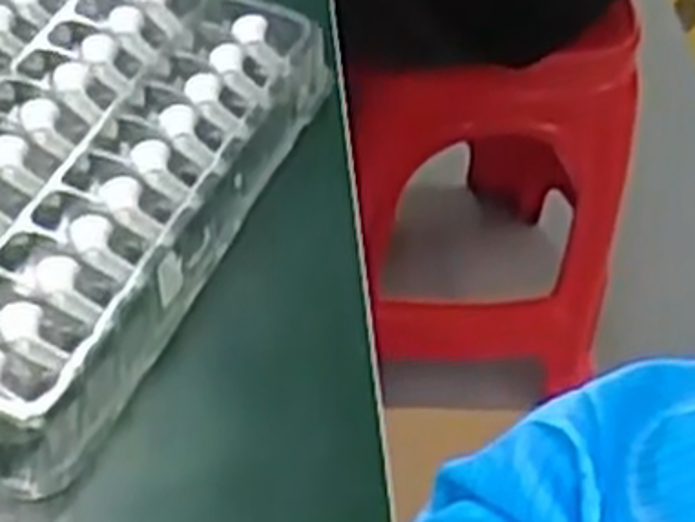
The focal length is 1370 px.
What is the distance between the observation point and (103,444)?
0.44 meters

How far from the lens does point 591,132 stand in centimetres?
125.5

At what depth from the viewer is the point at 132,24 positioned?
1.871 feet

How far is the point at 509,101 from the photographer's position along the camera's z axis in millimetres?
1205

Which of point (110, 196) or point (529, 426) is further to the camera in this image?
point (110, 196)

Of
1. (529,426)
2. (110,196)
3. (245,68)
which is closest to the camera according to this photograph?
(529,426)

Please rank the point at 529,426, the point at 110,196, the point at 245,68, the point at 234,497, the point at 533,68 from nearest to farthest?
the point at 529,426, the point at 234,497, the point at 110,196, the point at 245,68, the point at 533,68

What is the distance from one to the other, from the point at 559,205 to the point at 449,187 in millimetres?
177

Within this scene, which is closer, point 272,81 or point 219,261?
point 219,261

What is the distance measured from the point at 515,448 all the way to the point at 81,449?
0.15 m

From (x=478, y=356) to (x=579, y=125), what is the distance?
0.26 m

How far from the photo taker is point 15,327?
43.9 cm

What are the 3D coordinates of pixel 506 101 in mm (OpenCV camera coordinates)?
(136, -139, 1202)

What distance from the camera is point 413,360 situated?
1338mm

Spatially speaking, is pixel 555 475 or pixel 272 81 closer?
pixel 555 475

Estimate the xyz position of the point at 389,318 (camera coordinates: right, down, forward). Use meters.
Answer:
(0.039, 0.054, 1.320)

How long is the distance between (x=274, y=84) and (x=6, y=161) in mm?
126

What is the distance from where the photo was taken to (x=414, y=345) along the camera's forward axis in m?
1.33

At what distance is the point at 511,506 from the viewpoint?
0.37m

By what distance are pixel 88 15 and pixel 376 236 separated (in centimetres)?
73.6

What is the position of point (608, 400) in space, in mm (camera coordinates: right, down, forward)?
(69, 37, 380)

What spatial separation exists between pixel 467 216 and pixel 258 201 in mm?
1122

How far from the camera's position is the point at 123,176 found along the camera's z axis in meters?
0.49
